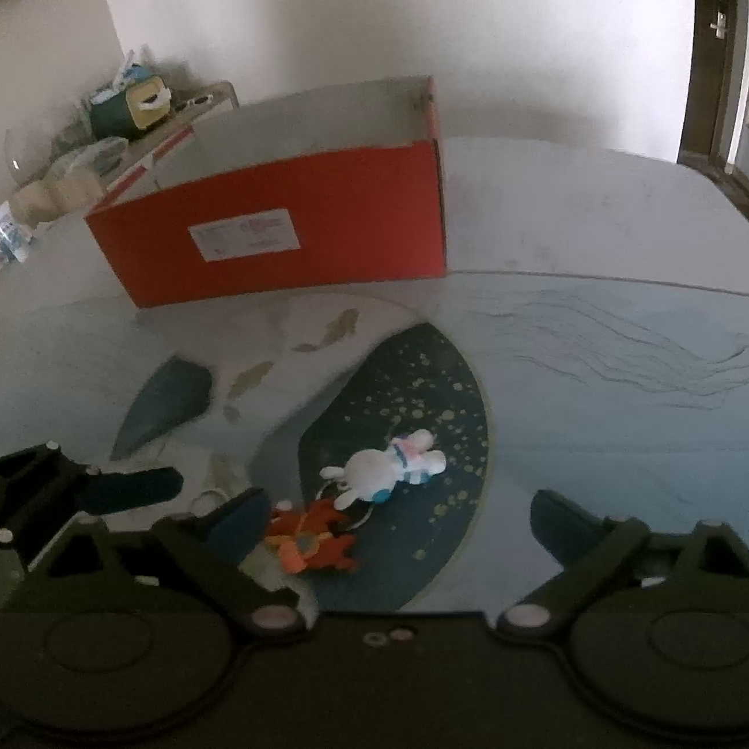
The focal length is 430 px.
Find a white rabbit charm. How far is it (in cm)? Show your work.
Pixel: (381, 470)
Endpoints: (336, 493), (433, 447)
Size in the image = √((433 - 336)² + (493 - 447)²) = 107 px
Actual size ≈ 5.1 cm
Distance from the camera = focal length · actual size / size in the image = 430 · 5.1 / 107 = 20.5 cm
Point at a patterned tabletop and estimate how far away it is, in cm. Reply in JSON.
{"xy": [614, 242], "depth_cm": 30.3}
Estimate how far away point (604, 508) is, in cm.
18.2
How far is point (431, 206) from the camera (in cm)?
24.3
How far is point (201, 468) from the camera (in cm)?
22.2
